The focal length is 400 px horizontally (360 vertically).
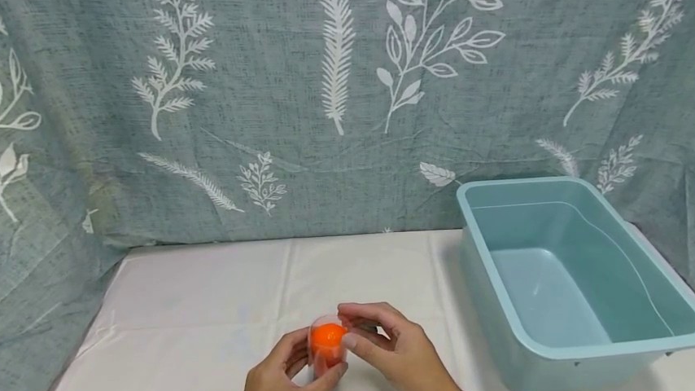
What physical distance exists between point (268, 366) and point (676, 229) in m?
0.728

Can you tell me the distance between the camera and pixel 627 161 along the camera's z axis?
0.690 metres

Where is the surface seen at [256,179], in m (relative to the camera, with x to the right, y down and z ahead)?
(-0.146, -0.030, 0.667)

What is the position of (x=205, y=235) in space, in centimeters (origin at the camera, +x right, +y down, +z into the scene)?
(-25.4, 7.9, 76.2)

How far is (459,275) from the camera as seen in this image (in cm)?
70.2

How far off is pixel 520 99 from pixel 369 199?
12.32 inches

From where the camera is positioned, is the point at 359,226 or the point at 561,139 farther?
the point at 359,226

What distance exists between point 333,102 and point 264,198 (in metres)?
0.236

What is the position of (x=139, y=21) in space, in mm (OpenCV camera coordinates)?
(-249, -234, 498)

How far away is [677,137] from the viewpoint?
2.080ft

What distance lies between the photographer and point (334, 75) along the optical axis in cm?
54.1

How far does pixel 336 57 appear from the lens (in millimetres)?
523

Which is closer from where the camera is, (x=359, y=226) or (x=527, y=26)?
(x=527, y=26)

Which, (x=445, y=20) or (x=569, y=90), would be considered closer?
(x=445, y=20)

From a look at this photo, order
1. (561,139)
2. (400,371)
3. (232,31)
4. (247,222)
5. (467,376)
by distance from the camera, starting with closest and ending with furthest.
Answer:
(400,371) → (232,31) → (467,376) → (561,139) → (247,222)

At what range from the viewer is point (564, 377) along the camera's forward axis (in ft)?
1.770

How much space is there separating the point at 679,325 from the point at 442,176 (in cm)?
39.4

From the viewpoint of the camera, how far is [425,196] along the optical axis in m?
0.733

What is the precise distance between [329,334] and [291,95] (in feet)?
1.131

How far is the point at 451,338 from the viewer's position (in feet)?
2.023

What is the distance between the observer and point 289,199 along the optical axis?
703 mm

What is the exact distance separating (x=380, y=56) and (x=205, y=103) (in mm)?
256

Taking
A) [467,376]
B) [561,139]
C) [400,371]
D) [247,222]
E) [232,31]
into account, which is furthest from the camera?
[247,222]
